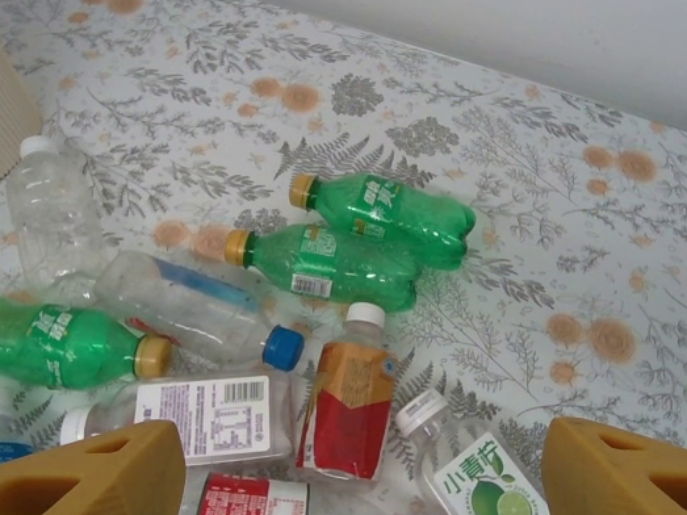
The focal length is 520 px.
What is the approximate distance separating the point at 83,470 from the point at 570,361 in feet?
1.387

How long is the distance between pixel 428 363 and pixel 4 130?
0.438 metres

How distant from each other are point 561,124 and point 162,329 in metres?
0.448

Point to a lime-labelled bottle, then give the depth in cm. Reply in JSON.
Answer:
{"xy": [484, 495], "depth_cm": 33.9}

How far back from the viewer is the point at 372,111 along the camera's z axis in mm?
552

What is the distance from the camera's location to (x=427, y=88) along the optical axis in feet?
1.865

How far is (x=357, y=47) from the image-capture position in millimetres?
597

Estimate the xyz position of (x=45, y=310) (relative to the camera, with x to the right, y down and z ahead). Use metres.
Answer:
(-0.217, 0.039, 0.381)

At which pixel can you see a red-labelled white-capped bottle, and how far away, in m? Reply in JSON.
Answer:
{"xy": [348, 403], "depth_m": 0.350}

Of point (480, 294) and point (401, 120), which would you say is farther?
point (401, 120)

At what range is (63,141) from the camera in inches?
20.74

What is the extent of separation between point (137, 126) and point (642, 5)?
0.532 m

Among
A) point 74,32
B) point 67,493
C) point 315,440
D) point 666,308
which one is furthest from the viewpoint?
point 74,32

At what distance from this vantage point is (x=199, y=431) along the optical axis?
35.7 centimetres

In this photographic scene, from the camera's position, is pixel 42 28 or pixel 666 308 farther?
pixel 42 28

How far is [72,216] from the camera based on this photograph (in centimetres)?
48.1

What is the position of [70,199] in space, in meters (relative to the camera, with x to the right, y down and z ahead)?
(-0.256, -0.055, 0.490)

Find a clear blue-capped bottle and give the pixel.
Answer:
(195, 296)

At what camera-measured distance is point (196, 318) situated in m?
0.400

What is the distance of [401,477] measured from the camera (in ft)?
1.253
